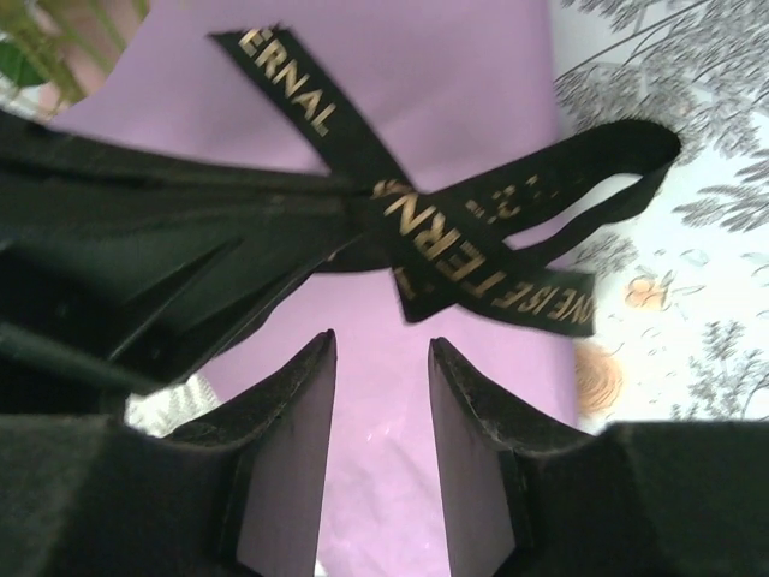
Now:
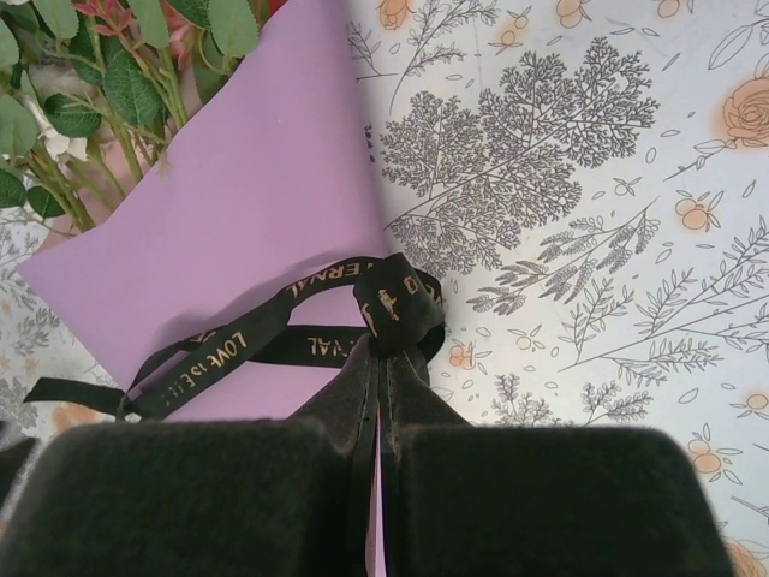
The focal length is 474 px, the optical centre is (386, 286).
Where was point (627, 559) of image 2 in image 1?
on the gripper
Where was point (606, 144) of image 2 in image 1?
out of view
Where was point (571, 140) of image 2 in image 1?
out of view
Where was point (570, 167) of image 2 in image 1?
out of view
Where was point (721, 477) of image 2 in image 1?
out of view
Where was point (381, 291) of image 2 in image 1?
moved
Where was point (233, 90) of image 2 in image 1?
out of view
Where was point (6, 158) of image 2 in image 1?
out of view
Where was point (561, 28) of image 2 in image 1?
out of view
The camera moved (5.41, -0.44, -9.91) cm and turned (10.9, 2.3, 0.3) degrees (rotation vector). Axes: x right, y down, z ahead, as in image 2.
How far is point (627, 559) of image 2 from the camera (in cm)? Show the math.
In image 1: it moves with the camera, so can't triangulate
Depth ~ 2.9 cm
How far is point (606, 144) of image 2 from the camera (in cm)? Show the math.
In image 1: out of view, so can't triangulate
Depth ~ 23.6 cm
